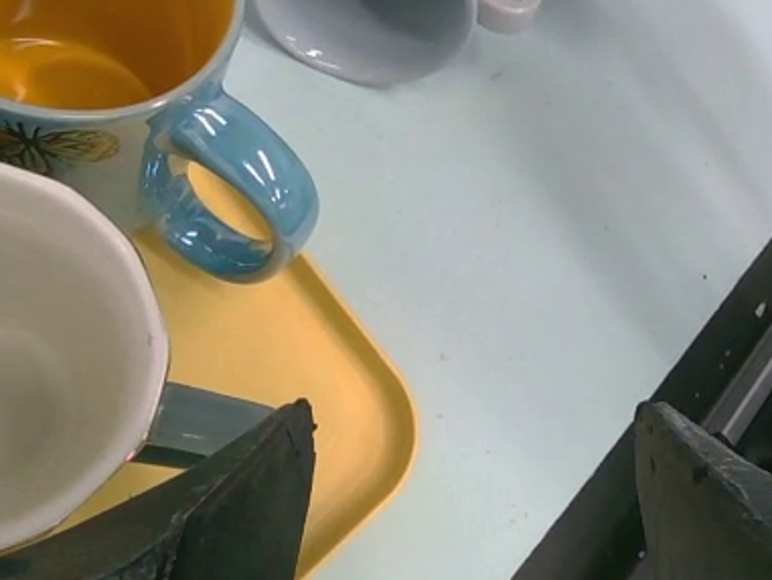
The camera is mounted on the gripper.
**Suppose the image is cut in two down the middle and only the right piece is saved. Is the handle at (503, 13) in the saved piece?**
Yes

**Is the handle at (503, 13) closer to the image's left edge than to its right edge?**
No

